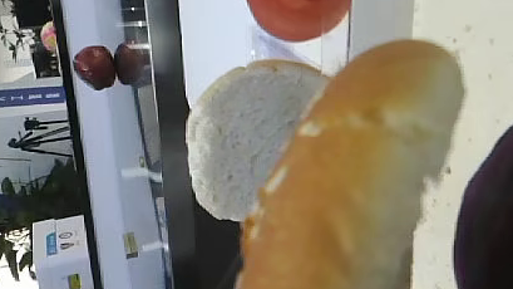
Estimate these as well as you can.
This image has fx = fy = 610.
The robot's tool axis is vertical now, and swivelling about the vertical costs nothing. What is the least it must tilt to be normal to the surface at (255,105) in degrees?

86 degrees

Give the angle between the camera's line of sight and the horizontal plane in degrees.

17 degrees

